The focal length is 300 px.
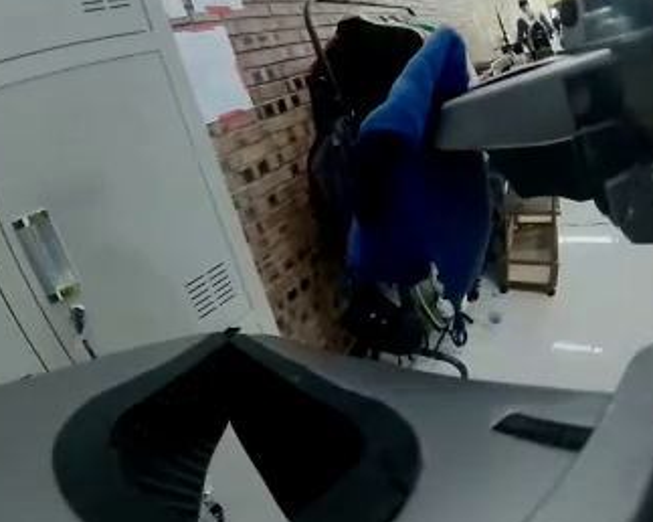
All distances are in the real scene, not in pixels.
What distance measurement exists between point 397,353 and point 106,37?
1.302 meters

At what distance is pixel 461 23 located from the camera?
9.725 feet

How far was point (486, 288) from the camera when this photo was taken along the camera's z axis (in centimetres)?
172.8

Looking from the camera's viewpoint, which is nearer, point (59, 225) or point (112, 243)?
point (59, 225)

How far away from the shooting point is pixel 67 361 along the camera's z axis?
11.24 inches

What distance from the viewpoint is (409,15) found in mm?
1384

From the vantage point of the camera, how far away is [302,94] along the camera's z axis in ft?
3.441

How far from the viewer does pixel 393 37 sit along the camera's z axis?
2.900 ft

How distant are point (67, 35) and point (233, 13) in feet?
2.597

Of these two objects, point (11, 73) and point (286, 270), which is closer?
point (11, 73)

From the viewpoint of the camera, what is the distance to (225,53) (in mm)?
762

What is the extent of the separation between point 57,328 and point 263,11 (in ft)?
3.774

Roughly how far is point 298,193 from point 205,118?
0.449 m

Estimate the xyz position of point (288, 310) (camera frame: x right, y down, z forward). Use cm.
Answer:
(-13.6, 18.5, 115.5)

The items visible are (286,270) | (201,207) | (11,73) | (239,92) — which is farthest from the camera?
(286,270)

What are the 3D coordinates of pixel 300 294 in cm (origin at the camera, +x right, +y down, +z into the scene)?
(-9.7, 12.8, 119.5)

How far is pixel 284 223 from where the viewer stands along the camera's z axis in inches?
42.09

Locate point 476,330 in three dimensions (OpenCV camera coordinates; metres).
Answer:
(0.727, 0.353, 1.543)

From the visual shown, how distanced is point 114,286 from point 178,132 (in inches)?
8.54

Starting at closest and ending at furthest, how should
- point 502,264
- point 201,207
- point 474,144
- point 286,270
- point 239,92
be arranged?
1. point 474,144
2. point 201,207
3. point 239,92
4. point 286,270
5. point 502,264

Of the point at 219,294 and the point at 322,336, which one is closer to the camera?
the point at 219,294

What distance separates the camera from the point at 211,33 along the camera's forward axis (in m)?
0.710

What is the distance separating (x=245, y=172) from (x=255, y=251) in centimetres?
26.2
